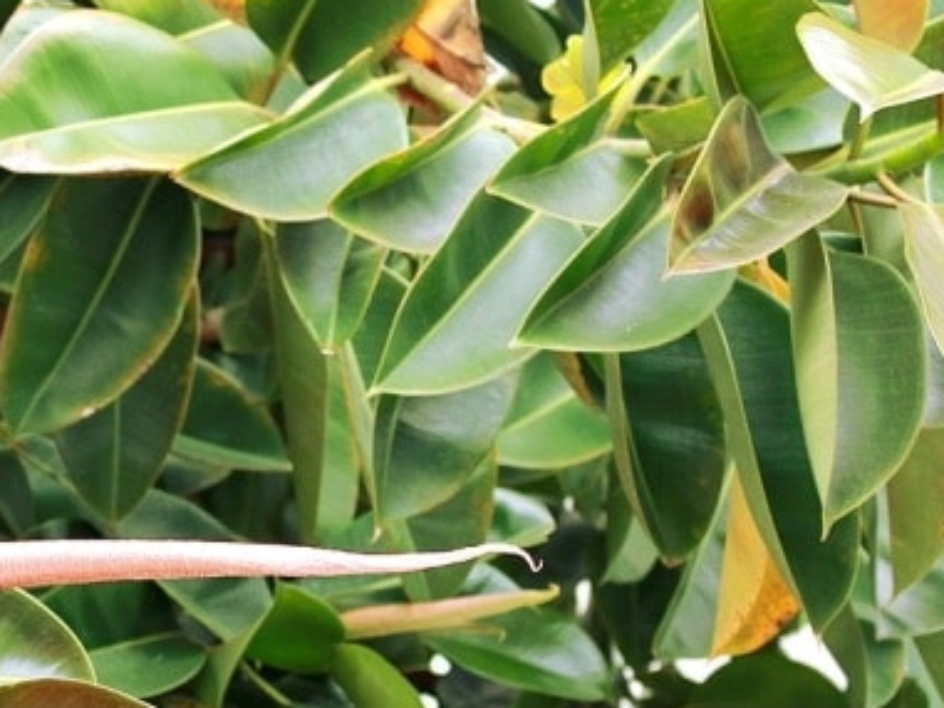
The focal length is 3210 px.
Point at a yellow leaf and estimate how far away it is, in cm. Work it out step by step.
Pixel: (749, 585)
Edge pixels: (737, 479), (751, 649)
Span in the image = sqrt((751 - 737)^2 + (649 - 479)^2) = 171 px
Real span ≈ 5.6 cm
Distance = focal length * real span / span in the image = 3210 * 5.6 / 171 = 105.1 cm
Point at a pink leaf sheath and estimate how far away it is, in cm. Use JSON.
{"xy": [149, 560], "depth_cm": 76.8}
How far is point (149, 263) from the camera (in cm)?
107.2
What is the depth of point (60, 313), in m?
1.065
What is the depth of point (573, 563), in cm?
134.8
